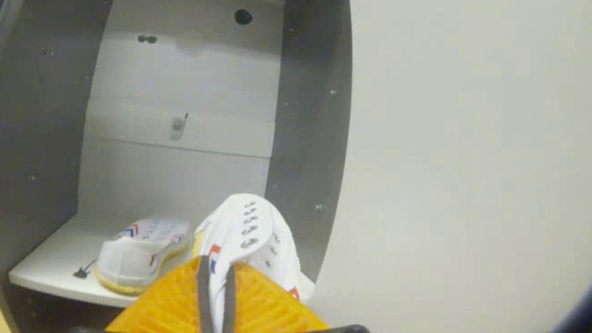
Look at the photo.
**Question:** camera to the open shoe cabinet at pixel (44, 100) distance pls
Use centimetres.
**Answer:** I'd estimate 24.2 centimetres.

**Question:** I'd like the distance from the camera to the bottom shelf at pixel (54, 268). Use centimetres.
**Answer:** I'd estimate 22.5 centimetres.

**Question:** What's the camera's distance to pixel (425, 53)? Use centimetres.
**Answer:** Around 21.3 centimetres.

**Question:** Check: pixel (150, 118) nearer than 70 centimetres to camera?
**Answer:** Yes

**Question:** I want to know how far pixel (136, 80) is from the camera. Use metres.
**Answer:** Maybe 0.439 metres.

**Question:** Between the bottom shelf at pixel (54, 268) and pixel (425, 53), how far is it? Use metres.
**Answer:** About 0.434 metres, straight-line.

